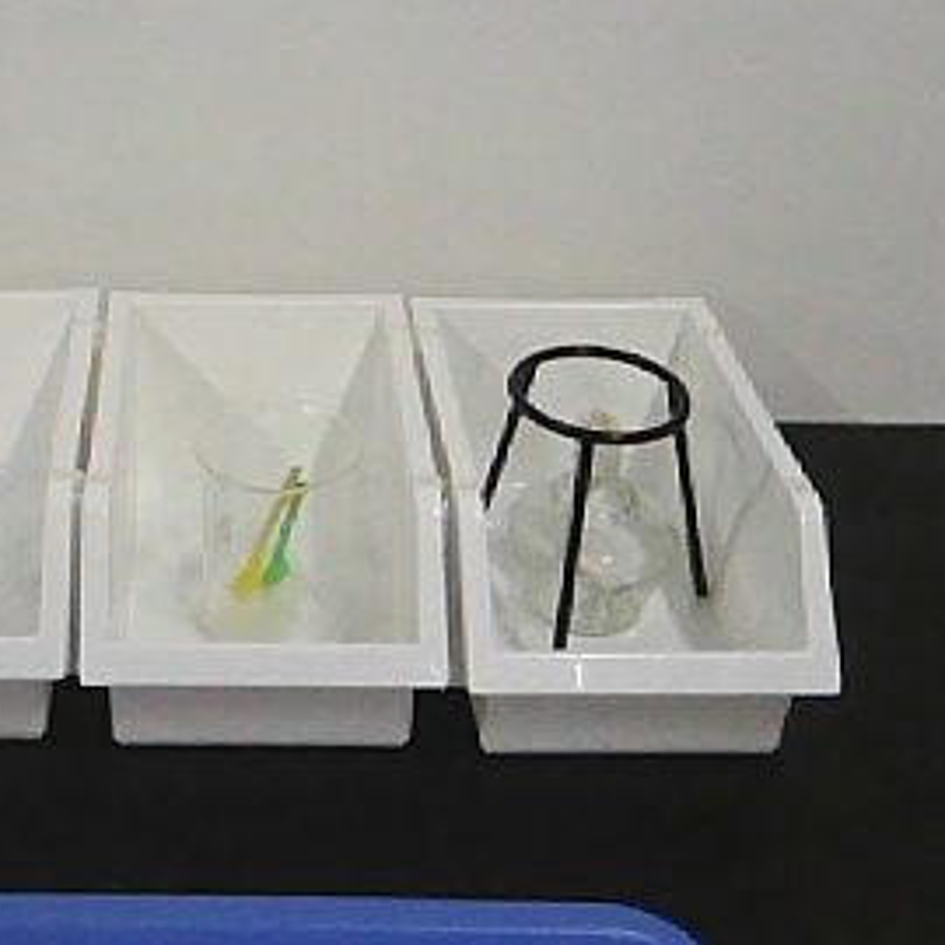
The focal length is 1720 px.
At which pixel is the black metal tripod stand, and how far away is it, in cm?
(519, 411), 90.2 cm
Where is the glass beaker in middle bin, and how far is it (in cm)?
(271, 558), 81.9 cm
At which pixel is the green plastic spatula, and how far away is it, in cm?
(281, 561), 83.7 cm
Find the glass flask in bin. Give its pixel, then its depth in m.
(614, 589), 0.831 m
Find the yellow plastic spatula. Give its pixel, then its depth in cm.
(250, 575), 83.3 cm
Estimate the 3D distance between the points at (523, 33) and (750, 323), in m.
0.22
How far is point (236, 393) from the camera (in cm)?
91.0
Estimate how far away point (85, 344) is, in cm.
87.8
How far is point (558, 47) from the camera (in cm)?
90.2
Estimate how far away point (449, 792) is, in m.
0.74
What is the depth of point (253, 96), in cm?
92.2
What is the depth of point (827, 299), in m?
0.97
